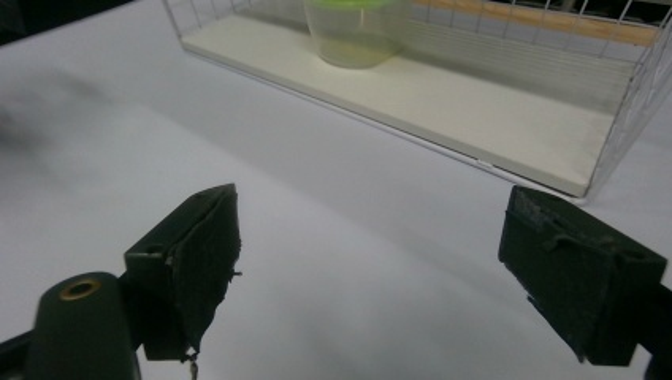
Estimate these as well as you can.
[INFO] distance from camera to pixel (206, 249): 7.6 centimetres
[INFO] pixel (192, 342) distance from lens: 6.8 centimetres
[INFO] pixel (332, 155) camera range: 24.4 centimetres
[INFO] pixel (531, 306) camera distance: 16.2 centimetres
[INFO] pixel (411, 57) distance to camera: 30.2 centimetres
[INFO] dist pixel (531, 306) to pixel (389, 266): 6.9 centimetres
[INFO] pixel (389, 266) or pixel (666, 113) in front: Pixel (389, 266)
